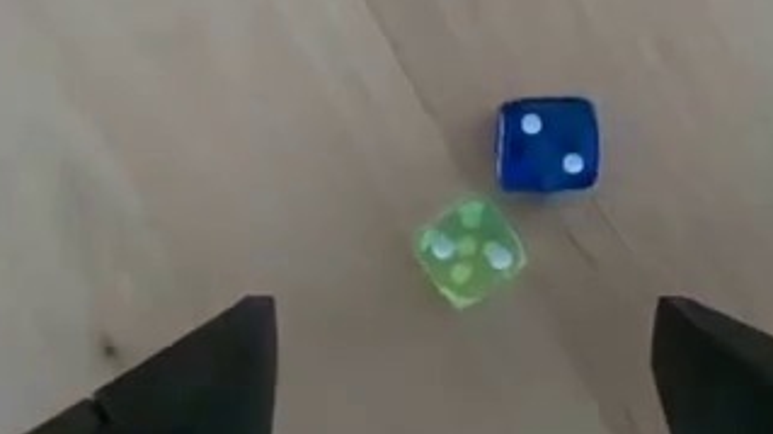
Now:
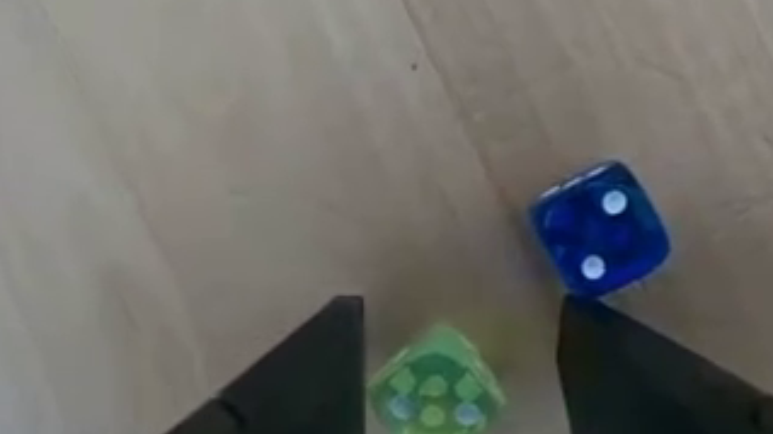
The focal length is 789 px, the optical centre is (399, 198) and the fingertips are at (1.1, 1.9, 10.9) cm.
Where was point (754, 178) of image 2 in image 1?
[627, 59]
